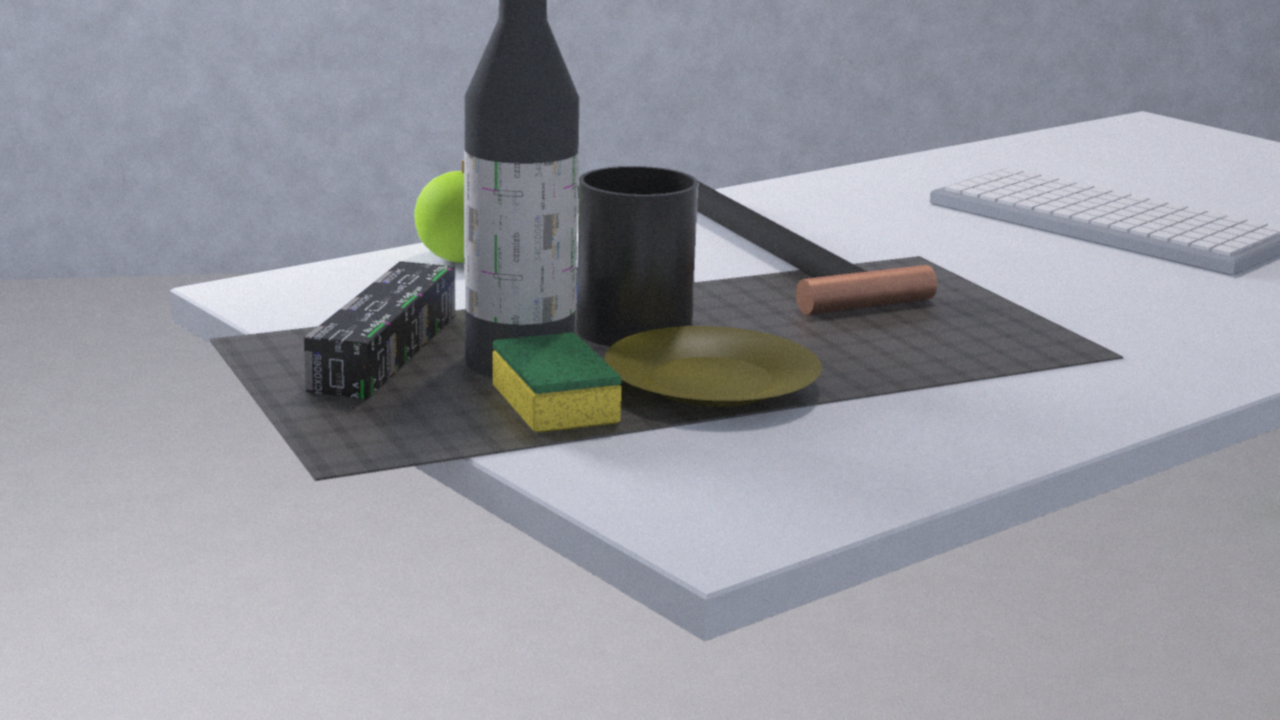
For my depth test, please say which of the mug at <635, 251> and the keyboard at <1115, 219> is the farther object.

keyboard

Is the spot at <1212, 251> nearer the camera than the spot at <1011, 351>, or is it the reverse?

spot at <1011, 351>

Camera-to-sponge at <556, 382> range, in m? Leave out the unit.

1.17

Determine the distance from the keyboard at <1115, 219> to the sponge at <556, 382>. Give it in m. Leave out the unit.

0.68

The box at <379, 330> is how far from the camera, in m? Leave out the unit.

1.23

